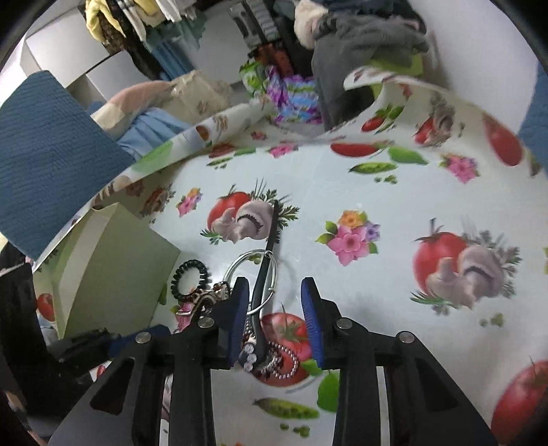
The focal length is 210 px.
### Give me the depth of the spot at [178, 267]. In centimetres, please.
about 24.6 cm

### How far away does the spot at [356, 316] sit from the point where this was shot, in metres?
about 0.150 m

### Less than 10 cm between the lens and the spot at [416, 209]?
no

